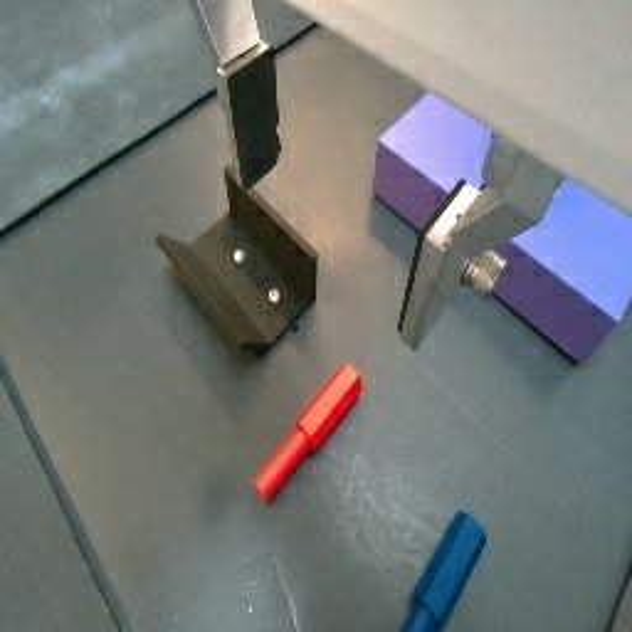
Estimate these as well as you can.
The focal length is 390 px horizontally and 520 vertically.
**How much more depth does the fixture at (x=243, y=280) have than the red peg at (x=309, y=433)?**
The fixture at (x=243, y=280) is farther from the camera than the red peg at (x=309, y=433) by 0.076 meters.

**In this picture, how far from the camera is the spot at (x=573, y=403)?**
The spot at (x=573, y=403) is at a depth of 0.316 meters.

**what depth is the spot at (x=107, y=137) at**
From where the picture was taken, the spot at (x=107, y=137) is about 0.431 meters away.

